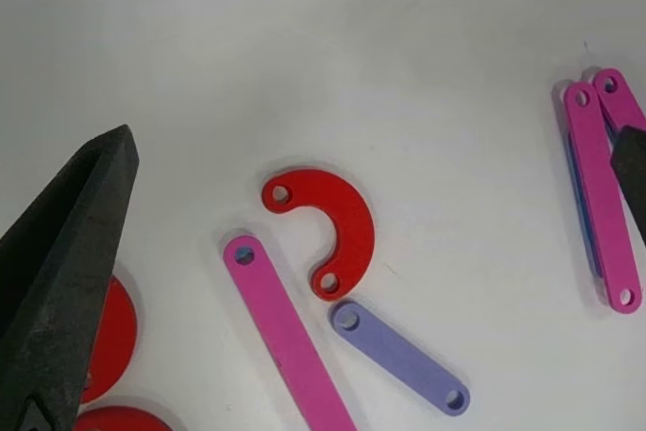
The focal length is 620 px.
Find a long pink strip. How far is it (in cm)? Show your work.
Pixel: (585, 116)
Edges: (576, 82), (626, 313)
Apparent span = sqrt((626 - 576)^2 + (313 - 82)^2) = 236 px
Actual span ≈ 13.1 cm
Depth = focal length * actual span / apparent span = 620 * 13.1 / 236 = 34.4 cm
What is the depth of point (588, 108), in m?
0.34
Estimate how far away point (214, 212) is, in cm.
30.3
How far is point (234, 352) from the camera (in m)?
0.30
